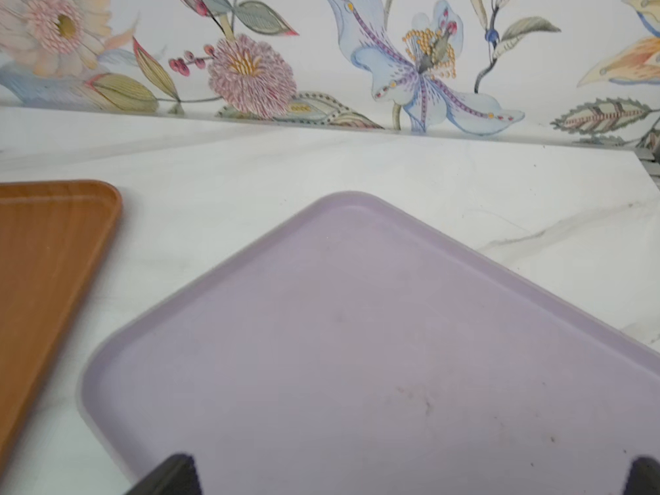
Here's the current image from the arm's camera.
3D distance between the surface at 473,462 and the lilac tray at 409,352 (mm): 68
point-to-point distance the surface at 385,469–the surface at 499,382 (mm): 78
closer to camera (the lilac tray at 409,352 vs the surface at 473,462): surface at 473,462
